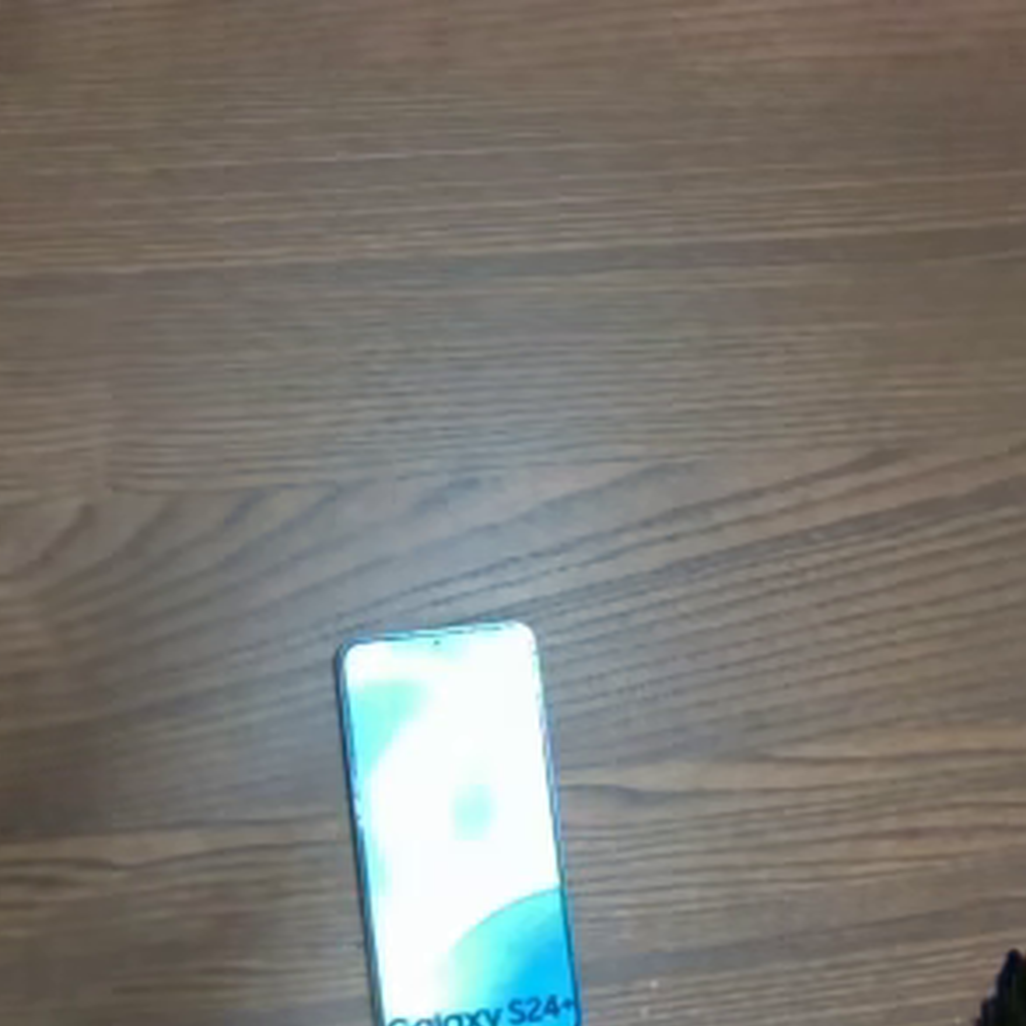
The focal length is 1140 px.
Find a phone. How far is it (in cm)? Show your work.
Position in the image: (453, 789)
Edges: (357, 855), (555, 832)
Apparent size = √((555 − 357)² + (855 − 832)²) = 199 px
Actual size ≈ 7.5 cm
Depth = focal length × actual size / apparent size = 1140 × 7.5 / 199 = 43.0 cm
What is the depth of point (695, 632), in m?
0.459
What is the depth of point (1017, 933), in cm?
46.7
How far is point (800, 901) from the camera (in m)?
0.453
